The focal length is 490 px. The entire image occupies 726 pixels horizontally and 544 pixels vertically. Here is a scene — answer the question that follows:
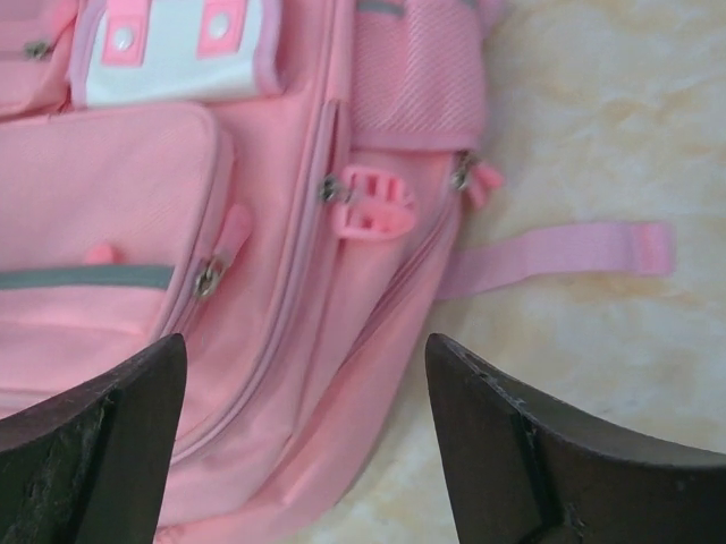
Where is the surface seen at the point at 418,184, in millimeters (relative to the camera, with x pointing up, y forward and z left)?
(43, 245, -26)

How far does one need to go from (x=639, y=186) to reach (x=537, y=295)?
7.6cm

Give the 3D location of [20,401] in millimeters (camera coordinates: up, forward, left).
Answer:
(-51, 179, 134)

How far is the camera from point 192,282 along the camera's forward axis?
0.186m

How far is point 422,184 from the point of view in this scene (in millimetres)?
246

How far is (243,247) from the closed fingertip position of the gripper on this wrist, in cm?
7.0

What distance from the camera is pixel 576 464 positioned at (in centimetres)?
6.7

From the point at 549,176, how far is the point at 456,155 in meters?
0.060

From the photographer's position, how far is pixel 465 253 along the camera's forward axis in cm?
27.9

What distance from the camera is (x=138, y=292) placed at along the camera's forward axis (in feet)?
0.600

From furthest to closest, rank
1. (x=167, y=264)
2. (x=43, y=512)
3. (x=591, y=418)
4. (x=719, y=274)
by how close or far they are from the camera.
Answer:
1. (x=719, y=274)
2. (x=167, y=264)
3. (x=591, y=418)
4. (x=43, y=512)

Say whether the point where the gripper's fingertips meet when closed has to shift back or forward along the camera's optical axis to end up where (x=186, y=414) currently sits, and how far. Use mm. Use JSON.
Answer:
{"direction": "forward", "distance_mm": 43}

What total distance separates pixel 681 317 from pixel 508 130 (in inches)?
5.12

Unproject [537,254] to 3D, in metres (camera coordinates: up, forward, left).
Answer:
(0.009, 0.270, -0.092)

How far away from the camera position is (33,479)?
62 mm

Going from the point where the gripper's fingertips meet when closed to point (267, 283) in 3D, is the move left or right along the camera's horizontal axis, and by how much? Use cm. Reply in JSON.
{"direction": "left", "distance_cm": 2.1}

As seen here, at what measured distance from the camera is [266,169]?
20.7 cm

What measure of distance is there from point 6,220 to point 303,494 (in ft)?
0.688

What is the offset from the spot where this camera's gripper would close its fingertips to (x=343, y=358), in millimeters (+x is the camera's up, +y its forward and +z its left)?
(-18, 77, -8)

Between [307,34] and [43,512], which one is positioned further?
[307,34]

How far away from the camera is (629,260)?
26.0cm

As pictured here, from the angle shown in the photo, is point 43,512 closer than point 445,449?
Yes

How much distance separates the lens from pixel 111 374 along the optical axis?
102mm

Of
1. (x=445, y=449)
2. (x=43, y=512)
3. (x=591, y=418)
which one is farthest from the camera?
(x=445, y=449)

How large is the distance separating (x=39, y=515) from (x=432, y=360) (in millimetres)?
102

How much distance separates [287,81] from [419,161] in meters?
0.074
